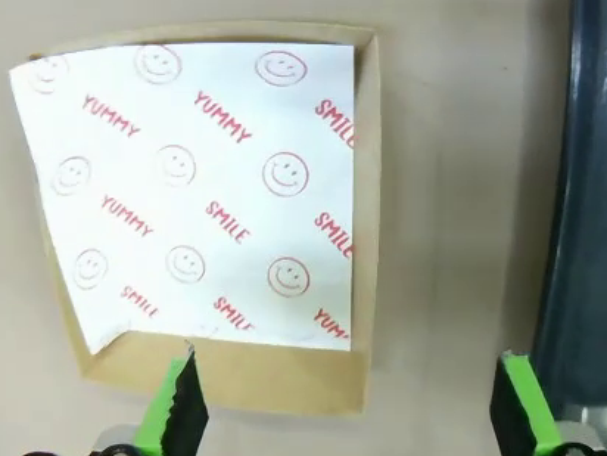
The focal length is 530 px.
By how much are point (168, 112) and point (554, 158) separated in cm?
14.8

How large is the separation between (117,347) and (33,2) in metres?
0.161

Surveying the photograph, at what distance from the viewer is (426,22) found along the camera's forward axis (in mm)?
178

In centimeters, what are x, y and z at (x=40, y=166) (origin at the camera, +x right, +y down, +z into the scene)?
(-10.1, -2.3, 18.6)

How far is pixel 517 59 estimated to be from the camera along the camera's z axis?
0.578 ft

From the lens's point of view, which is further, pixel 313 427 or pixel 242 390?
pixel 313 427

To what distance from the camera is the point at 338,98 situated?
19.2 cm

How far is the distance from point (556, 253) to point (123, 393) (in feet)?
0.725

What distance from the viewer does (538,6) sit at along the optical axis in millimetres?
168

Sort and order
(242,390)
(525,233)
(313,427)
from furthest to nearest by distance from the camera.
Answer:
(313,427), (242,390), (525,233)

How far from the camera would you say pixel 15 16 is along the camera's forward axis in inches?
8.05

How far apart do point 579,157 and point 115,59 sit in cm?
17.2

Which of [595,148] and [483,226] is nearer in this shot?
[595,148]

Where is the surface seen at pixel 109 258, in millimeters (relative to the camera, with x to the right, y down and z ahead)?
(-84, 13, 221)

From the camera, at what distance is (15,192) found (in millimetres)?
234

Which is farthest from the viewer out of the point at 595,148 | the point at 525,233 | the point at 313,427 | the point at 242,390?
the point at 313,427

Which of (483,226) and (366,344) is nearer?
(483,226)

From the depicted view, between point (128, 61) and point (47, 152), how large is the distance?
0.047m

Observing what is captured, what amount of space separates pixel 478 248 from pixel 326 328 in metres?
0.073

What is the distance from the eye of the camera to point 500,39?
6.90 inches

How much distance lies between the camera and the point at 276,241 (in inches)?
8.54

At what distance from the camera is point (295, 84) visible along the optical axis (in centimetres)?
18.8

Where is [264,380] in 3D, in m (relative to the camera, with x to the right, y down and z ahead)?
(-0.017, 0.065, 0.222)
